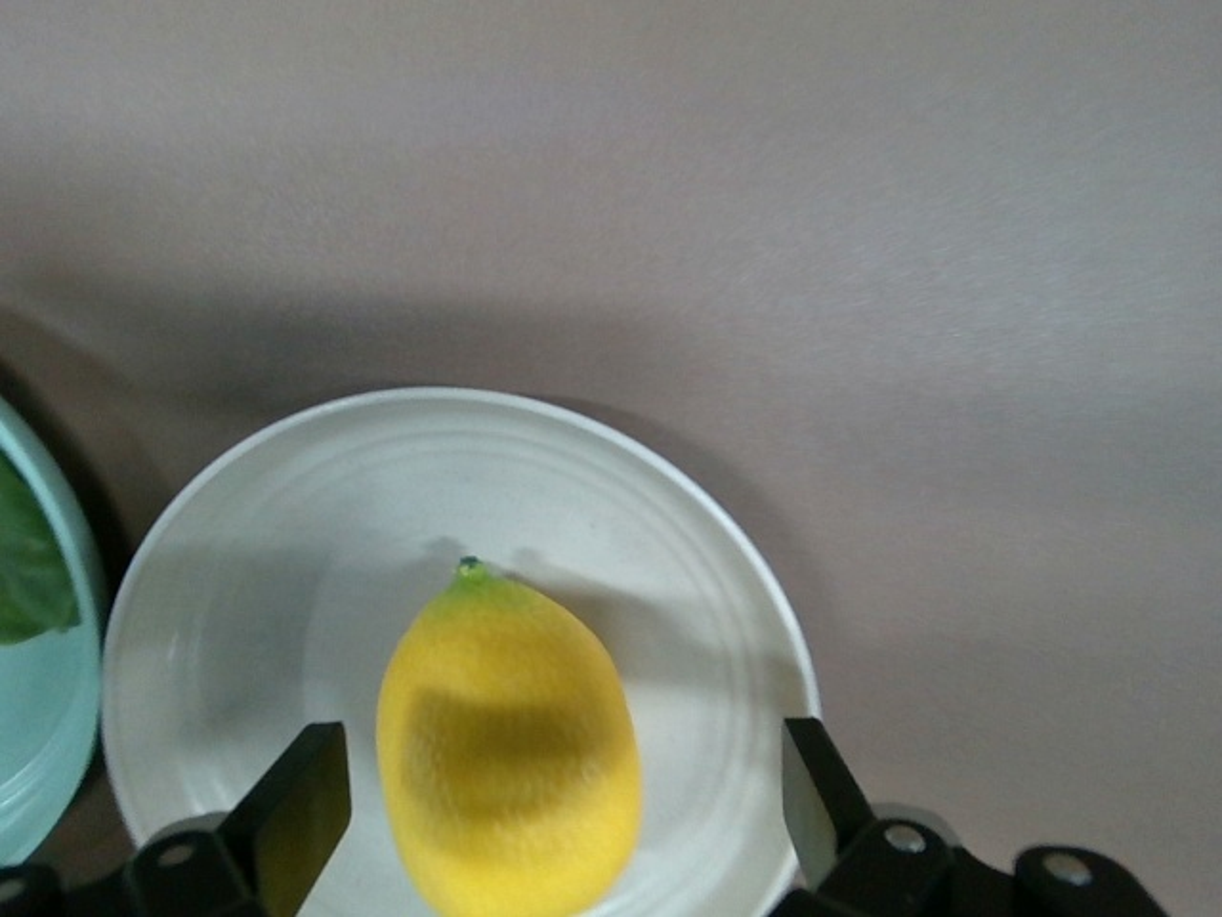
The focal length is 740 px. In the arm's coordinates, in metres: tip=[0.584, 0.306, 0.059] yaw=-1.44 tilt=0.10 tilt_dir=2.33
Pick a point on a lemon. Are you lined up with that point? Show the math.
Lemon: at (508, 755)
Spot straight below the gripper: (567, 730)
Error right in the picture ≈ -0.011 m
Error up in the picture ≈ -0.001 m
Picture right, in the arm's axes = (cos(yaw), sin(yaw)) = (cos(-1.44), sin(-1.44)) = (0.130, -0.991)
Picture up, in the arm's axes = (-sin(yaw), cos(yaw)) = (0.991, 0.130)
Move = error right × picture right + error up × picture up = -0.011 × (0.130, -0.991) + (-0.001) × (0.991, 0.130) = (-0.002, 0.011) m
New position = tip + move = (0.584, 0.306) + (-0.002, 0.011) = (0.582, 0.317) m
Distance to move = √((-0.002)² + 0.011²) = 0.011 m
Lined up (within 0.02 m)? 0.011 < 0.02, so yes
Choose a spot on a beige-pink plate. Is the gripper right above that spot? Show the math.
Beige-pink plate: at (650, 516)
Spot straight below the gripper: (567, 730)
Error right in the picture ≈ 0.017 m
Error up in the picture ≈ 0.038 m
Picture right, in the arm's axes = (cos(yaw), sin(yaw)) = (cos(-1.44), sin(-1.44)) = (0.130, -0.991)
Picture up, in the arm's axes = (-sin(yaw), cos(yaw)) = (0.991, 0.130)
Move = error right × picture right + error up × picture up = 0.017 × (0.130, -0.991) + 0.038 × (0.991, 0.130) = (0.040, -0.012) m
New position = tip + move = (0.584, 0.306) + (0.040, -0.012) = (0.624, 0.294) m
Distance to move = √(0.040² + (-0.012)²) = 0.042 m
Lined up (within 0.02 m)? 0.042 ≥ 0.02, so no
